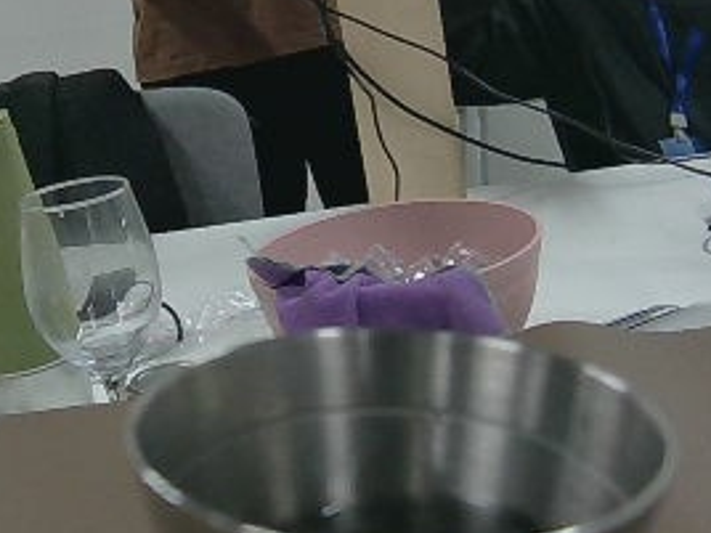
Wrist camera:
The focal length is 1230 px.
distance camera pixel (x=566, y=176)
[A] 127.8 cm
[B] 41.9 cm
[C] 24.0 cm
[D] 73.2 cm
A
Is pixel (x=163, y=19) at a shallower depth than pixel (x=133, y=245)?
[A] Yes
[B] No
B
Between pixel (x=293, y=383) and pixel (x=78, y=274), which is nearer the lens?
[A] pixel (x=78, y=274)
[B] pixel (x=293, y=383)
B
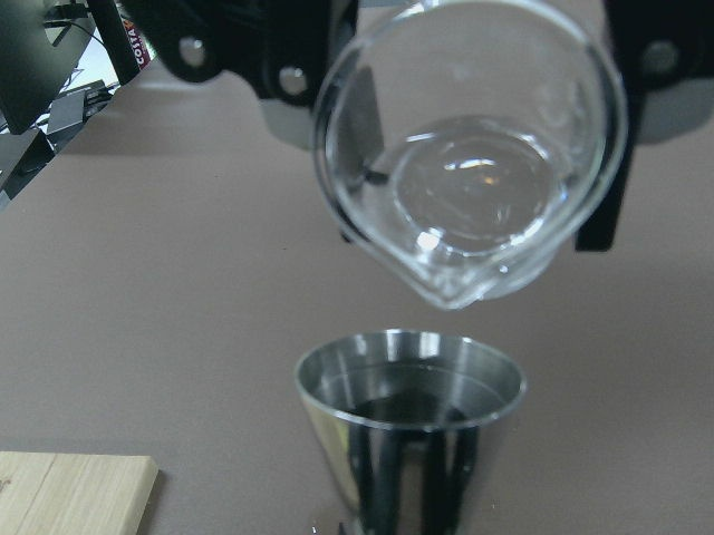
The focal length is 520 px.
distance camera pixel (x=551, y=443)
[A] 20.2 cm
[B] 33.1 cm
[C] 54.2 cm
B
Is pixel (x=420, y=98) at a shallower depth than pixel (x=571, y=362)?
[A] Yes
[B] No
A
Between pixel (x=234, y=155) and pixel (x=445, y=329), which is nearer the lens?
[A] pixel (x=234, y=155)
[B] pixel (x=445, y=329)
B
